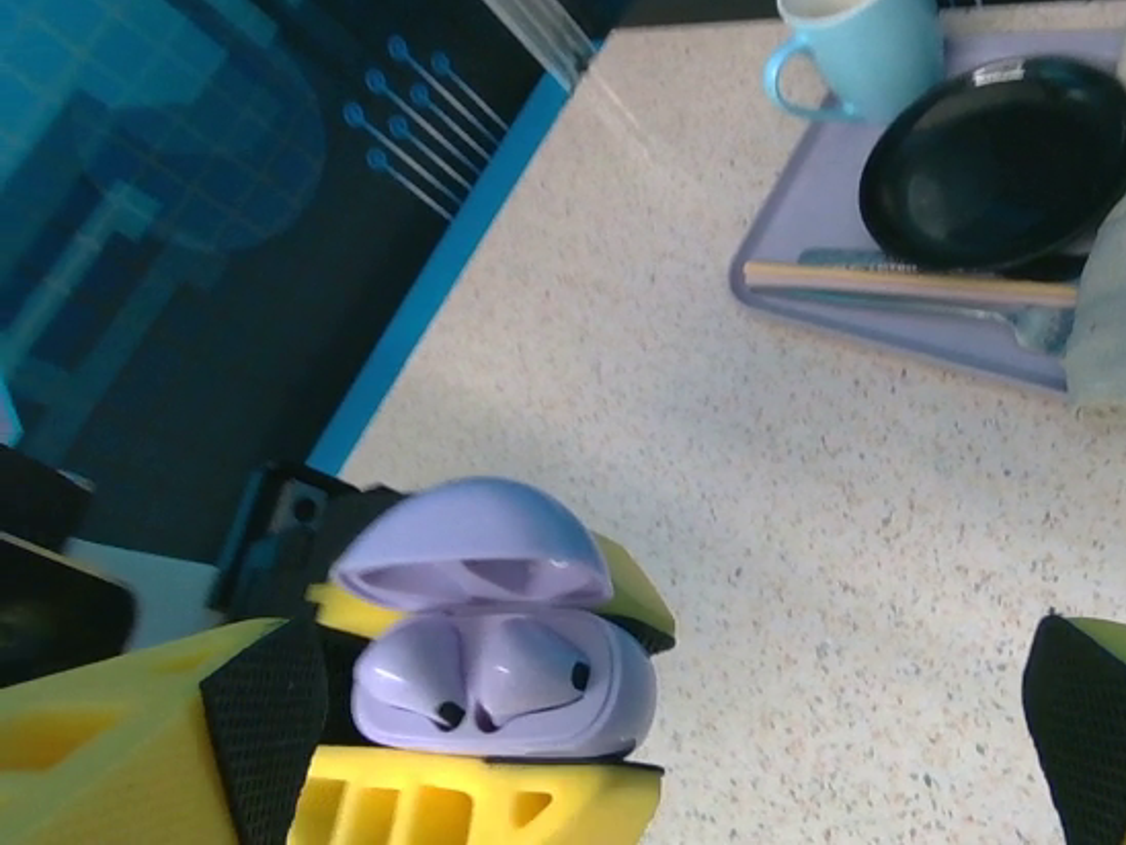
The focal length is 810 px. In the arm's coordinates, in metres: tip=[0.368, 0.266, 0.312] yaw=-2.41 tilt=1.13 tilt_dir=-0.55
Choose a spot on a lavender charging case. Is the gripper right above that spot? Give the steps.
Lavender charging case: pixel (476, 556)
Spot straight below the gripper: (1071, 822)
Offset right in the image ≈ -0.031 m
Offset up in the image ≈ 0.017 m
Image right, in the arm's axes = (cos(yaw), sin(yaw)) = (cos(-2.41), sin(-2.41)) = (-0.744, -0.668)
Image up, in the arm's axes = (-sin(yaw), cos(yaw)) = (0.668, -0.744)
Move = offset right * image right + offset up * image up = -0.031 * (-0.744, -0.668) + 0.017 * (0.668, -0.744) = (0.034, 0.008) m
Goal = tip + move = (0.368, 0.266) + (0.034, 0.008) = (0.402, 0.274) m
Length of the move = sqrt(0.034^2 + 0.008^2) = 0.035 m
Lined up (within 0.02 m)? 0.035 >= 0.02, so no
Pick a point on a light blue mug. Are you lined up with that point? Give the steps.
Light blue mug: pixel (882, 35)
Spot straight below the gripper: (1071, 822)
Offset right in the image ≈ 0.014 m, ignoring height (the point only appears left of the landing spot because of the viewpoint)
Offset up in the image ≈ 0.384 m
Image right, in the arm's axes = (cos(yaw), sin(yaw)) = (cos(-2.41), sin(-2.41)) = (-0.744, -0.668)
Image up, in the arm's axes = (-sin(yaw), cos(yaw)) = (0.668, -0.744)
Move = offset right * image right + offset up * image up = 0.014 * (-0.744, -0.668) + 0.384 * (0.668, -0.744) = (0.246, -0.295) m
Goal = tip + move = (0.368, 0.266) + (0.246, -0.295) = (0.614, -0.029) m
Length of the move = sqrt(0.246^2 + (-0.295)^2) = 0.384 m
Lined up (within 0.02 m)? 0.384 >= 0.02, so no
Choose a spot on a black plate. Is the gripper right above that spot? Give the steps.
Black plate: pixel (1010, 163)
Spot straight below the gripper: (1071, 822)
Offset right in the image ≈ 0.055 m, ignoring height (the point only appears left of the landing spot because of the viewpoint)
Offset up in the image ≈ 0.319 m
Image right, in the arm's axes = (cos(yaw), sin(yaw)) = (cos(-2.41), sin(-2.41)) = (-0.744, -0.668)
Image up, in the arm's axes = (-sin(yaw), cos(yaw)) = (0.668, -0.744)
Move = offset right * image right + offset up * image up = 0.055 * (-0.744, -0.668) + 0.319 * (0.668, -0.744) = (0.172, -0.274) m
Goal = tip + move = (0.368, 0.266) + (0.172, -0.274) = (0.540, -0.008) m
Length of the move = sqrt(0.172^2 + (-0.274)^2) = 0.324 m
Lined up (within 0.02 m)? 0.324 >= 0.02, so no
